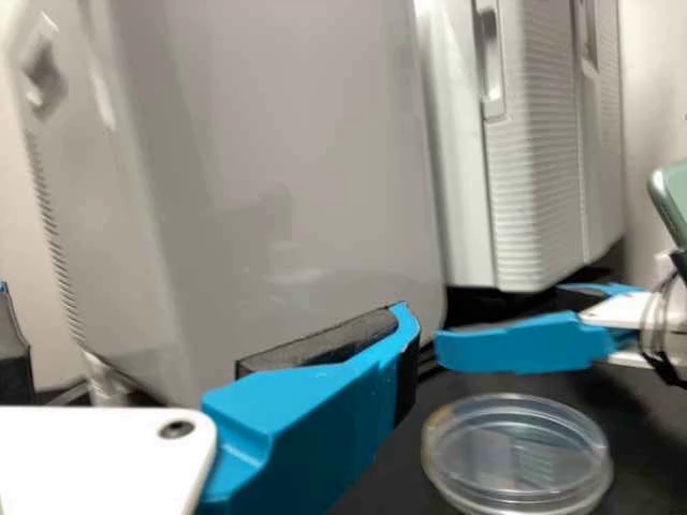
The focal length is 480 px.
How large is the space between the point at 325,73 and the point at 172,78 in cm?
12.5

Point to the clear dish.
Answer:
(514, 455)

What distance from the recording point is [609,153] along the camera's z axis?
0.621 meters

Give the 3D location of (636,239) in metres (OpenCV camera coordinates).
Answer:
(0.433, -0.020, 0.710)

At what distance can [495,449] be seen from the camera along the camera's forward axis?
27.8 cm

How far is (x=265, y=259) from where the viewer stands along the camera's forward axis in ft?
1.072

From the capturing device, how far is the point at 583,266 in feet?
1.911

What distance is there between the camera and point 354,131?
38.7cm

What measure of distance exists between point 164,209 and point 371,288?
7.59 inches

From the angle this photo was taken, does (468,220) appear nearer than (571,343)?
No

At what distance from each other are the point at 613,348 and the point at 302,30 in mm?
295

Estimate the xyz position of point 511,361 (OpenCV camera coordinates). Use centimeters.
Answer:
(11.4, 7.1, 32.1)

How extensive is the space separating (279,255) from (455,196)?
23.3 centimetres

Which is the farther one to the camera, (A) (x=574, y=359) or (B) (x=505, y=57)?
(B) (x=505, y=57)

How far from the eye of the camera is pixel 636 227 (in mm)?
706

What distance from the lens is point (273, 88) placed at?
1.072 ft

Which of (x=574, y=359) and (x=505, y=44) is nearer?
(x=574, y=359)

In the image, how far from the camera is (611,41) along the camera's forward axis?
0.608 metres
